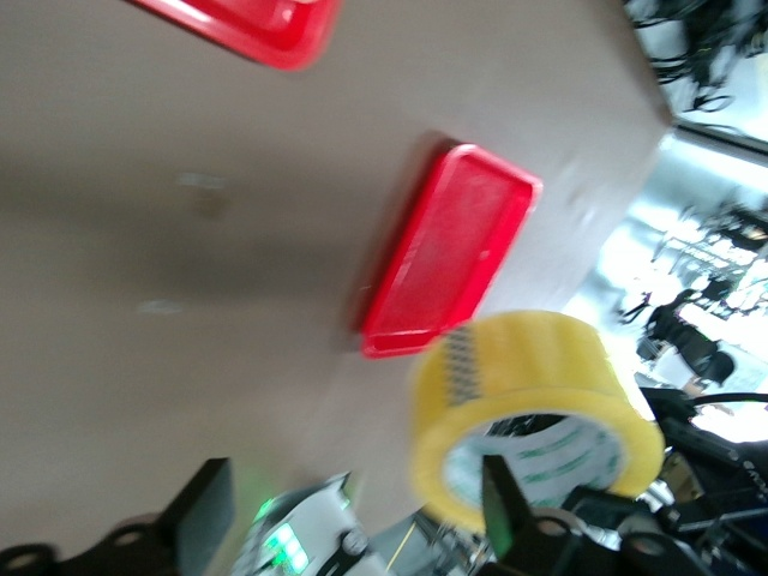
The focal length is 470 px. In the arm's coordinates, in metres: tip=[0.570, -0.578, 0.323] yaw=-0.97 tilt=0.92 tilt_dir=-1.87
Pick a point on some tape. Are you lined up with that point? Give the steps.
Tape: at (528, 377)
Spot straight below the gripper: (97, 148)
Offset right in the picture ≈ 0.075 m
Offset up in the picture ≈ 0.003 m
Picture right, in the arm's axes = (cos(yaw), sin(yaw)) = (cos(-0.97), sin(-0.97)) = (0.565, -0.825)
Picture up, in the arm's axes = (-sin(yaw), cos(yaw)) = (0.825, 0.565)
Move = offset right · picture right + offset up · picture up = 0.075 · (0.565, -0.825) + 0.003 · (0.825, 0.565) = (0.045, -0.060) m
Goal = tip + move = (0.570, -0.578) + (0.045, -0.060) = (0.615, -0.638) m
Distance to move = √(0.045² + (-0.060)²) = 0.075 m
Lined up (within 0.02 m)? 0.075 ≥ 0.02, so no
